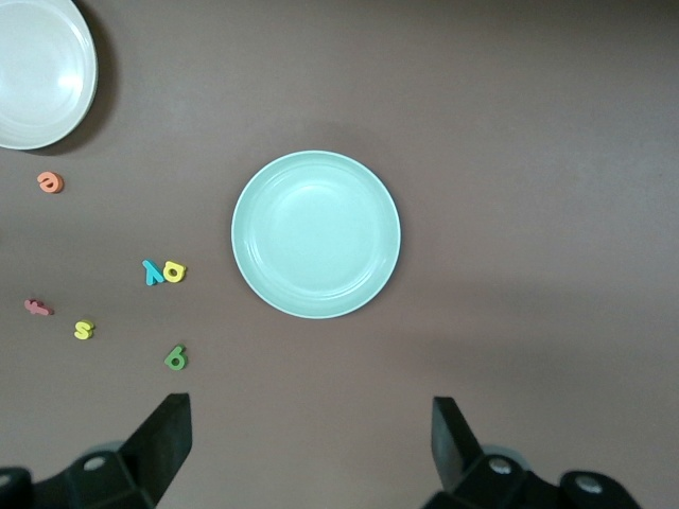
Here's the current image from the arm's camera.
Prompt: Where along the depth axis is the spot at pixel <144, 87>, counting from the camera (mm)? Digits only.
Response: 489

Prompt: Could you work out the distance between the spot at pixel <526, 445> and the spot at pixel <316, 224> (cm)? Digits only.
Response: 40

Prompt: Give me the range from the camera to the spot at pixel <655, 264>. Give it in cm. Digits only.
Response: 49

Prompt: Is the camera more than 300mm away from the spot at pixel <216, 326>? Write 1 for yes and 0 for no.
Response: 1

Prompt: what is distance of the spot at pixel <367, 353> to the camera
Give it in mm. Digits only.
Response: 528

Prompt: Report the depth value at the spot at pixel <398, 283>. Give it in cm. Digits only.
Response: 51

